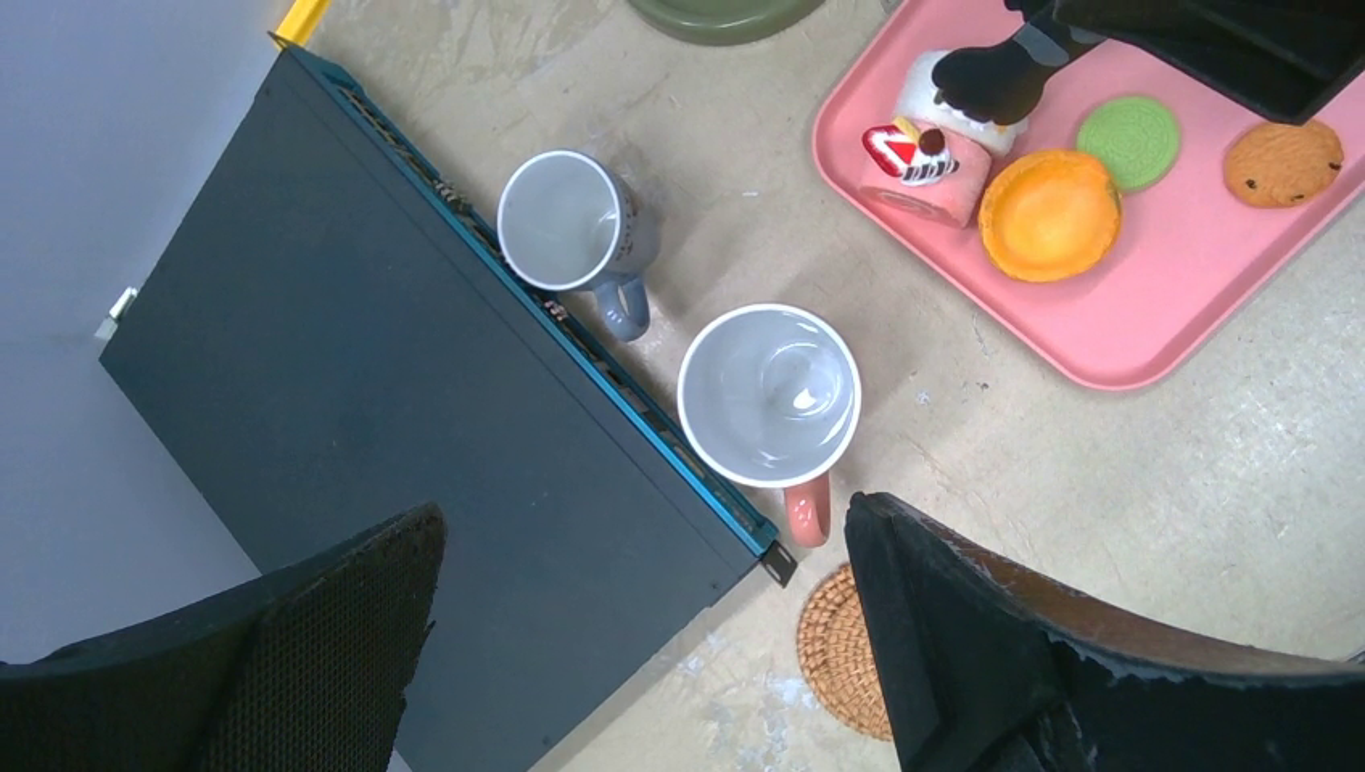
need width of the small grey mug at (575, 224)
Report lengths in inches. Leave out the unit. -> 3.2
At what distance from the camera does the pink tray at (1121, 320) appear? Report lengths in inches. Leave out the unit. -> 13.6
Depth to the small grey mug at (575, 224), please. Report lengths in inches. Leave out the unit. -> 13.9
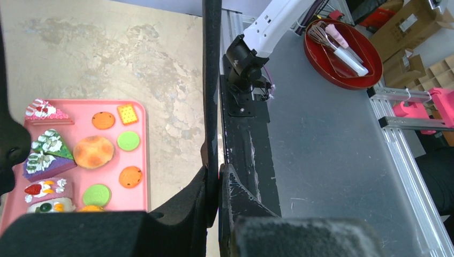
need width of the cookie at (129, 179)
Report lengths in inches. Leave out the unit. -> 1.7
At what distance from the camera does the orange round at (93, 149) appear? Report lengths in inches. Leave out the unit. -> 16.6
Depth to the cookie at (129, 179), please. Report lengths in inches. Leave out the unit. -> 17.5
